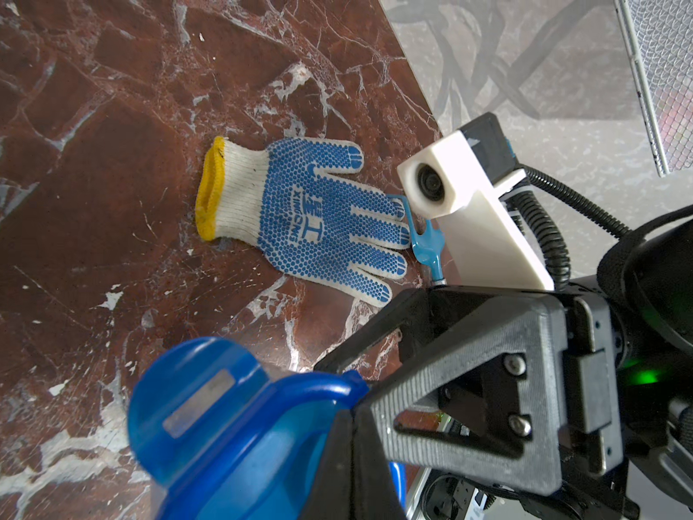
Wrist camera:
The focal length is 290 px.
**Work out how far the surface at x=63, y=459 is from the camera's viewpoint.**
approximately 6.5 in

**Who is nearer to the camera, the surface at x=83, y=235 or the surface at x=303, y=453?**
the surface at x=303, y=453

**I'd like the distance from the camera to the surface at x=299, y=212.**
approximately 10.1 in

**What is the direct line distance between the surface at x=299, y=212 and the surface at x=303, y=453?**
approximately 7.4 in

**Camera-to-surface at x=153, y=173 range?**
approximately 8.1 in

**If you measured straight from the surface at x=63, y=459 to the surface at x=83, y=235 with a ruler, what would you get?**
approximately 4.7 in

